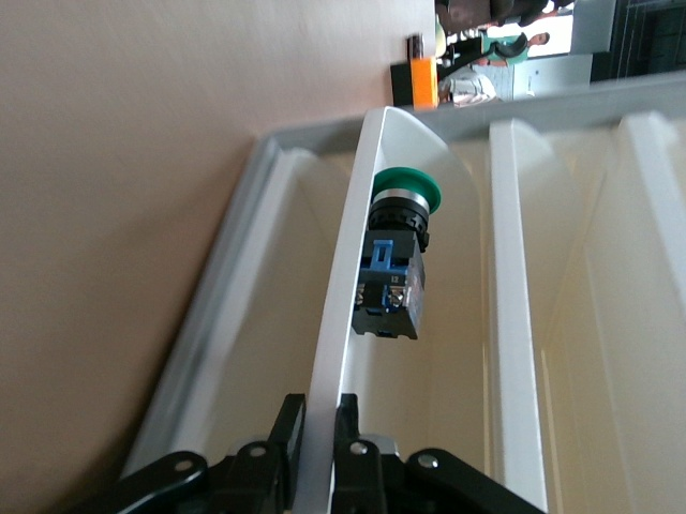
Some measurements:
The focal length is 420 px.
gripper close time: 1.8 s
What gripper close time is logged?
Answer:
The logged gripper close time is 1.8 s.
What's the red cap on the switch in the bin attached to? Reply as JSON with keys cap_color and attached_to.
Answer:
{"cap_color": "green, not red", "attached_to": "a dark switch body with a blue part"}
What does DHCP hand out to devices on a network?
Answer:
IP addresses and network settings
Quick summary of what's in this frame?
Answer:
A wrist or gripper camera view of a green-capped push button switch in a white divided bin, with black gripper fingers at the bottom and people in the background.
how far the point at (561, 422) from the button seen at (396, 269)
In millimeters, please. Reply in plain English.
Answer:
I get 298 mm.
